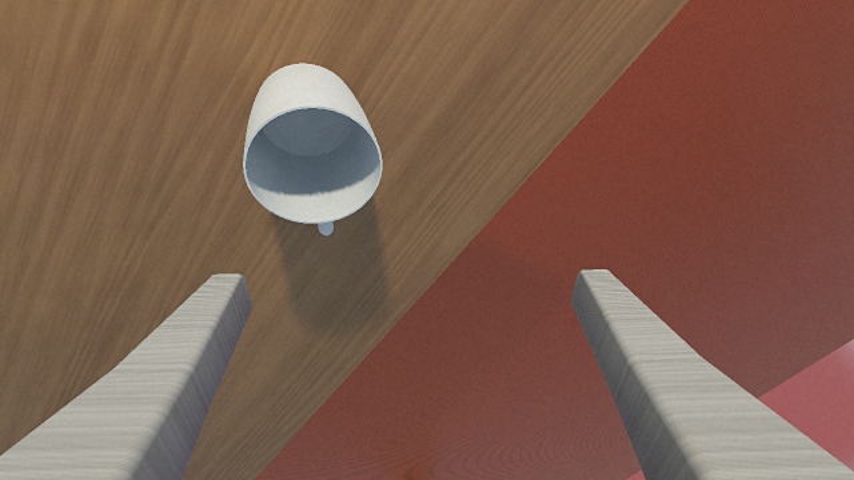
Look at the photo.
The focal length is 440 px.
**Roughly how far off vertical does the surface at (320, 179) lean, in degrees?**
4

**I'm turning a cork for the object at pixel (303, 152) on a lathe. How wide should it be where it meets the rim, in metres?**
0.073

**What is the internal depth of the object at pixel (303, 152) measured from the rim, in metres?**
0.073

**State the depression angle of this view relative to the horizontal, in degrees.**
46

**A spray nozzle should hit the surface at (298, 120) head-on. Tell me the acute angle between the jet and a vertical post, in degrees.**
0

